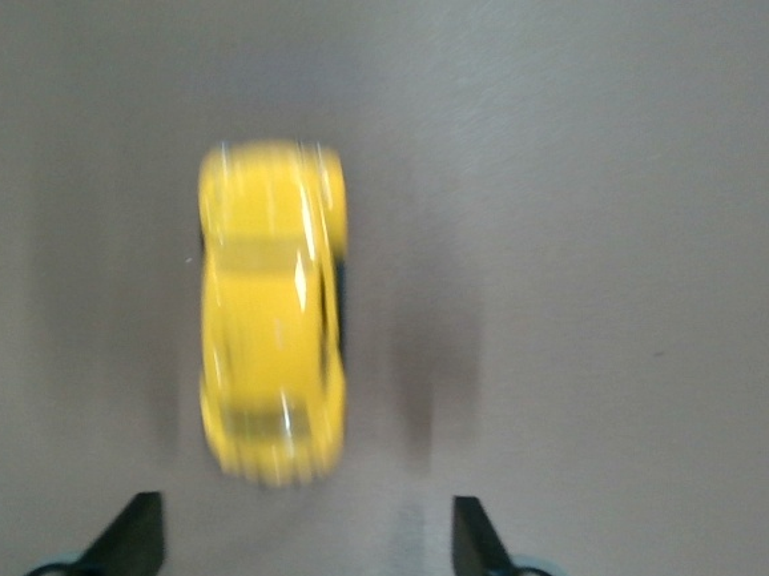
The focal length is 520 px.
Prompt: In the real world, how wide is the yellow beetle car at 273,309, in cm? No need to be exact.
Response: 4

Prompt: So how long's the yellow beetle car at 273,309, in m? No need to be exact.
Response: 0.12

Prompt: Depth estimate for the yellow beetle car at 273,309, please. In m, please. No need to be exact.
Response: 0.13

